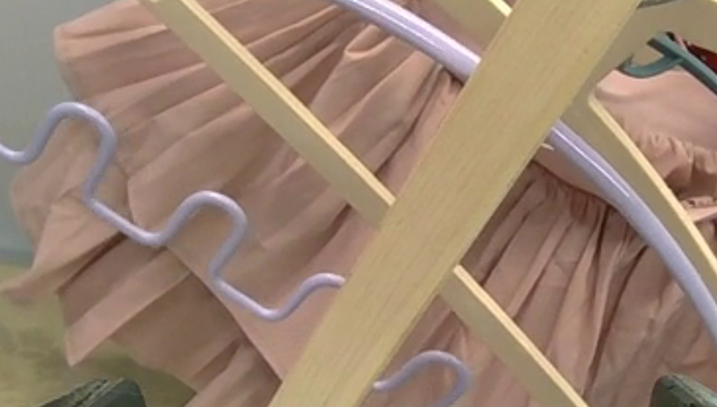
What distance separates the spot at x=421, y=99 from the camera? No need to be exact.
=> 0.41m
What distance separates the spot at x=40, y=231 from the camera? No need to be exact.
=> 0.48m
What distance separates the spot at x=315, y=362 from the camera? No need to be exact.
=> 0.25m
What distance separates the spot at x=521, y=146 from the camera? No need to be exact.
=> 0.20m
